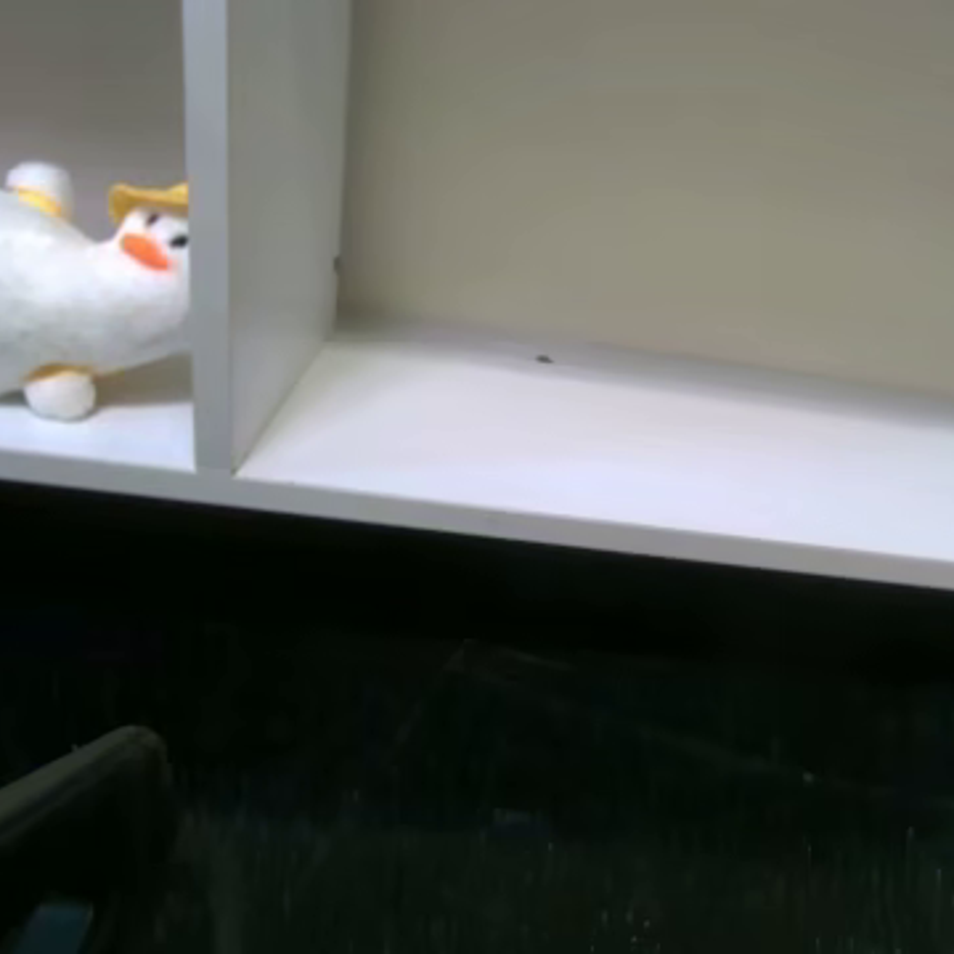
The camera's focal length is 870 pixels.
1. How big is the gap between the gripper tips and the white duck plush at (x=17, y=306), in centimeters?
28.8
